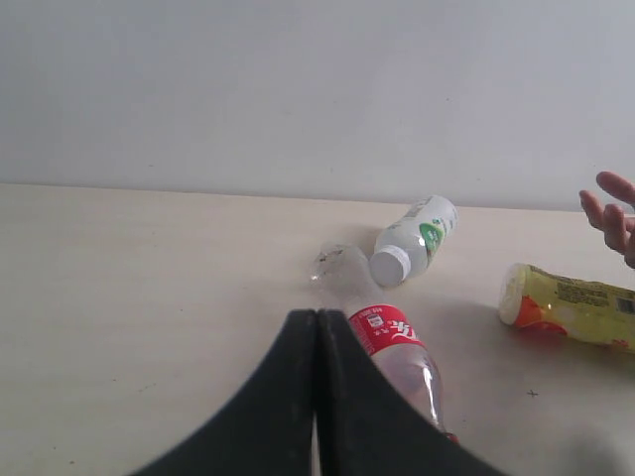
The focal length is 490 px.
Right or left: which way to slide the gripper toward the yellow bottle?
Right.
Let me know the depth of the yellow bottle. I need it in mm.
460mm.
